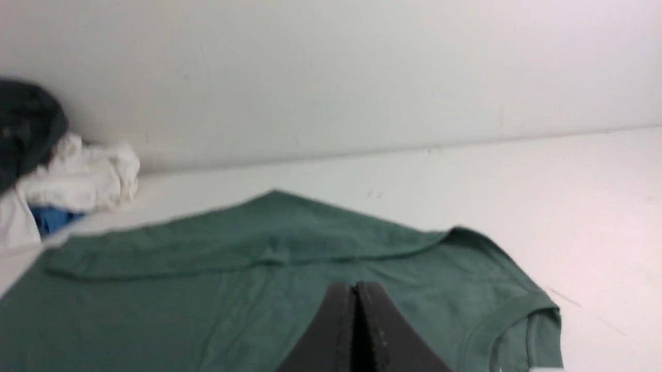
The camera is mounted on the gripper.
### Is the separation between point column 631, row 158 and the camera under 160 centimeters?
Yes

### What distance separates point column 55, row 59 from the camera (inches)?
About 29 inches

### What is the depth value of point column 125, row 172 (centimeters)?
About 76 centimeters

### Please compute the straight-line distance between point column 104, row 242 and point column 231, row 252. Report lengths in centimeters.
About 20 centimeters

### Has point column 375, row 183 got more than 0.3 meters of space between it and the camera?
Yes

